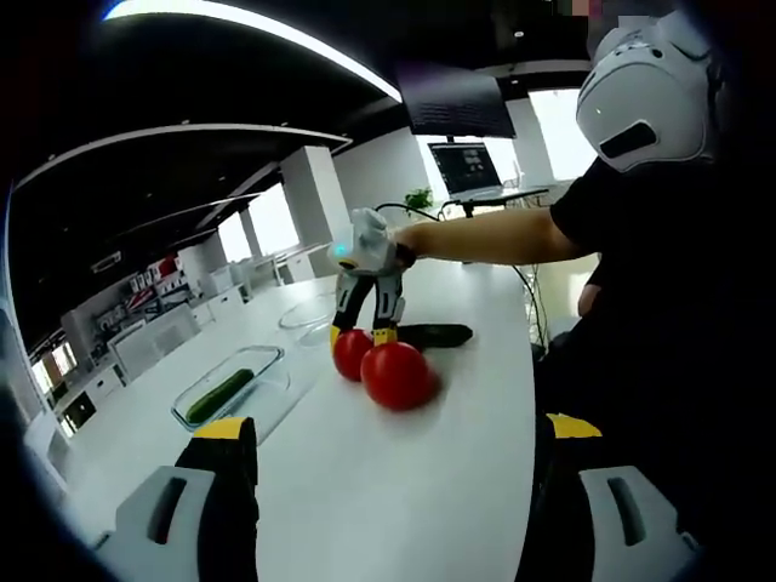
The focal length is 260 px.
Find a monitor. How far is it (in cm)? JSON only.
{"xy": [466, 166], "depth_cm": 91.2}
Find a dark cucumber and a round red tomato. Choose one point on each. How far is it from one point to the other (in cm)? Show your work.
Dark cucumber: pixel (434, 336), depth ≈ 34.5 cm
Round red tomato: pixel (351, 353), depth ≈ 31.4 cm
Difference across the image ≈ 11.1 cm
Depth difference = 34.5 - 31.4 = 3.1 cm
Total distance = sqrt(difference across the image^2 + depth difference^2) = sqrt(11.1^2 + 3.1^2) = 11.5 cm
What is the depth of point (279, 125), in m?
2.822
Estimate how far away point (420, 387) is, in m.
0.245
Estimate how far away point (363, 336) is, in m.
0.331
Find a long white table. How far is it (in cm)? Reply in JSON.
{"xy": [437, 473], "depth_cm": 17.0}
